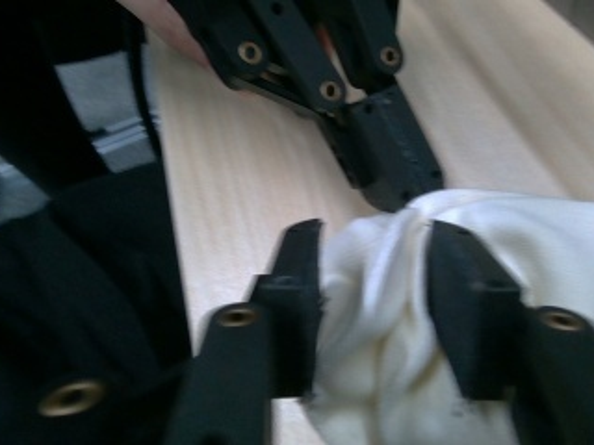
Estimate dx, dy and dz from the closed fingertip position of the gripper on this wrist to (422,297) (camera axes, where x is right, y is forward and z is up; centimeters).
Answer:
(0.8, -2.3, -1.0)

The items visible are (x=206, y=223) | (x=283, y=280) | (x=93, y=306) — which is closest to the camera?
(x=283, y=280)

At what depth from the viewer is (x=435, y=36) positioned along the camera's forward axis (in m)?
0.174

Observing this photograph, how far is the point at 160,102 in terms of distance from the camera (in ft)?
0.658

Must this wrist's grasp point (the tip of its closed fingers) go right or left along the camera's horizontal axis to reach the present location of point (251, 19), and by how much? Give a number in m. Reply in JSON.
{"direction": "left", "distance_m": 0.031}

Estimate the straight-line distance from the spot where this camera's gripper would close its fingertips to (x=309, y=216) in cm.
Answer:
4.2

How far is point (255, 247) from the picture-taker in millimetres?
149

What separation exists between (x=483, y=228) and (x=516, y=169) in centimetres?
6.3

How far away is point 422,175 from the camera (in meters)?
0.115

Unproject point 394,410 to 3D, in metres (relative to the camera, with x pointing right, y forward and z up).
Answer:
(0.020, 0.081, -0.039)

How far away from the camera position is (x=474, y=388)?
71 millimetres

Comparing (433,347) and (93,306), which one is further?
(93,306)

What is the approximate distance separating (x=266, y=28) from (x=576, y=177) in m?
0.110

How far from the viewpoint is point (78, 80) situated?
117.3 centimetres

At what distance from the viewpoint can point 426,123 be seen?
15.4cm

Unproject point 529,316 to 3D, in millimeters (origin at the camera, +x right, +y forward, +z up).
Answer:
(39, 65, -16)

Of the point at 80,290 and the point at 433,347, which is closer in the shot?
the point at 433,347

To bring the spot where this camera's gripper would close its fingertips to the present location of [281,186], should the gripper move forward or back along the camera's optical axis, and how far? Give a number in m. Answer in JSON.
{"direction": "forward", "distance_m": 0.048}

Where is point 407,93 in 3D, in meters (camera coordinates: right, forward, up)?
(0.046, 0.164, 0.054)

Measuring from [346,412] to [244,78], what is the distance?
0.083m

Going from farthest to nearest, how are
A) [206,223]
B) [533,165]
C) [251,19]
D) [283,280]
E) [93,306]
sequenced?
[93,306]
[206,223]
[533,165]
[251,19]
[283,280]

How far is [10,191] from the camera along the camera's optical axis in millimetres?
1136

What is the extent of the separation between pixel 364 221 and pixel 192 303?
0.076 metres

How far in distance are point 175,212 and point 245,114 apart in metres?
0.053

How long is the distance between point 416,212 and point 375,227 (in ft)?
0.034

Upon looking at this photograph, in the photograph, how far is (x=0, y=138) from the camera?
302 millimetres

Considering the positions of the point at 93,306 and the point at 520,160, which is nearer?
the point at 520,160
